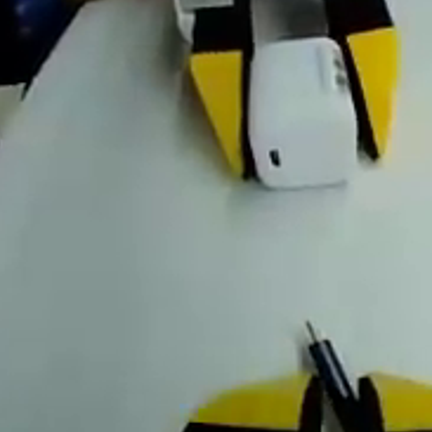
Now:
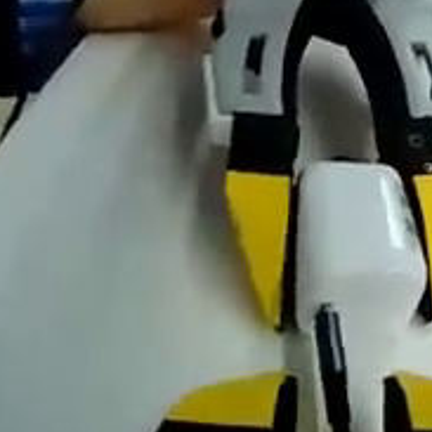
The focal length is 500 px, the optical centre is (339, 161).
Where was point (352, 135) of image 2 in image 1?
[311, 28]
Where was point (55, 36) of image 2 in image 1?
[51, 12]
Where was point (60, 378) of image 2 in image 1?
[75, 263]
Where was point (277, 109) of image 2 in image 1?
[228, 1]
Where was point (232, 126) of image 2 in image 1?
[194, 22]
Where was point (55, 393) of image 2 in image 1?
[71, 275]
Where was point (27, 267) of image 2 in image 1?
[45, 187]
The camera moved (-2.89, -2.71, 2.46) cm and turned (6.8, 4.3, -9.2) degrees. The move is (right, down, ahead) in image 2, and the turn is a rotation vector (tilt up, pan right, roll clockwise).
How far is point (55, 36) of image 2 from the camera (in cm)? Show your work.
Same point in image 1: (51, 12)
Lens distortion: too large to triangulate
Estimated depth: about 28.1 cm
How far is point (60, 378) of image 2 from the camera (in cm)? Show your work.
Same point in image 1: (75, 263)
Lens distortion: too large to triangulate
Estimated depth: about 12.3 cm
